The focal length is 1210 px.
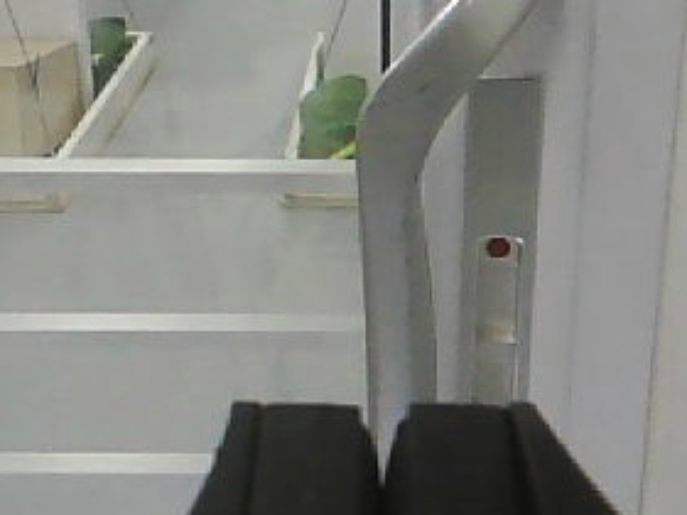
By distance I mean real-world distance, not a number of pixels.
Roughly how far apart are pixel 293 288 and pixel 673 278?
0.490 ft

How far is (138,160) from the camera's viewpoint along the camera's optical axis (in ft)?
1.53

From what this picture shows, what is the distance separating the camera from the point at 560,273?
1.557ft

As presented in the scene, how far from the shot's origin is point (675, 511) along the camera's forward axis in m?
0.53

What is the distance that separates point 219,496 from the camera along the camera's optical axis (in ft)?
0.33

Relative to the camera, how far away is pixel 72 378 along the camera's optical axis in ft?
1.67

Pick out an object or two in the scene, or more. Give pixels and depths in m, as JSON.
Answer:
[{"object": "handle", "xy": [396, 175], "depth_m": 0.373}]

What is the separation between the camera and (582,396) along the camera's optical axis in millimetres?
494

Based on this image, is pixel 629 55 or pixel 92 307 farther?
pixel 92 307

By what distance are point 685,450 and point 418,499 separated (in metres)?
0.44

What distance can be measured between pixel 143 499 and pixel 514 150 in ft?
0.74

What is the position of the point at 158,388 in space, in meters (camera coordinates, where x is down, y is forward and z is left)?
(0.053, 0.508, 0.076)

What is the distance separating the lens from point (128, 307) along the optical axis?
495 mm

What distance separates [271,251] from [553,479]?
0.38 metres

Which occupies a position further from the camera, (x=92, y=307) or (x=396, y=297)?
(x=92, y=307)

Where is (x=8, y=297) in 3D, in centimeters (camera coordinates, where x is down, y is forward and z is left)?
(1.6, 49.4, 13.3)

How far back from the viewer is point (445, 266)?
0.46 meters

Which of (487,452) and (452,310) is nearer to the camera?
(487,452)
